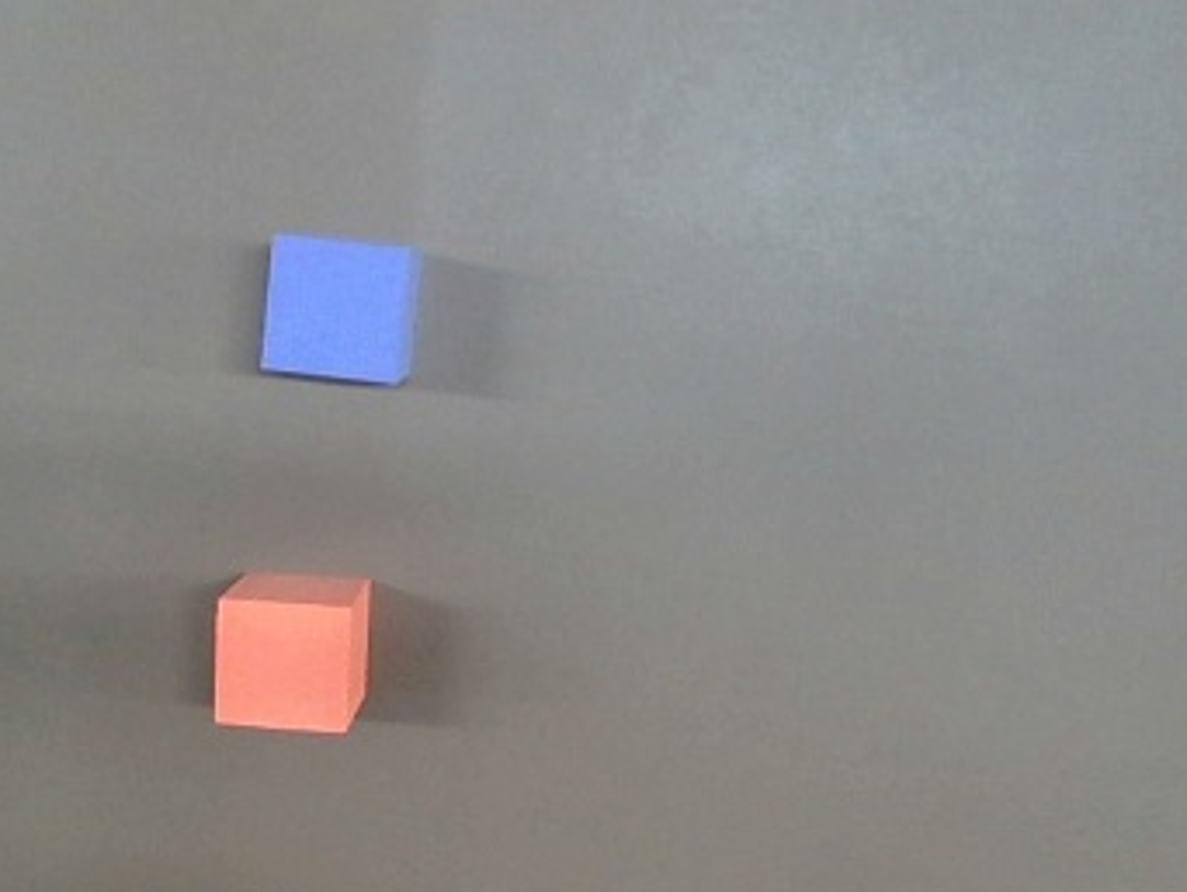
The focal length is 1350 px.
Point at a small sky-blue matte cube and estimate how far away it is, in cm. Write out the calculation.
Location: (338, 296)
Opposite edges: (270, 302), (415, 316)
Size in pixels = √((415 − 270)² + (316 − 302)²) = 146 px
Physical size ≈ 6.5 cm
Distance from the camera = focal length × physical size / size in pixels = 1350 × 6.5 / 146 = 60.1 cm
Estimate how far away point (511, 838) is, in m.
0.694
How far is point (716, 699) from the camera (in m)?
0.679
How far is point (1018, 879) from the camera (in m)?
0.689
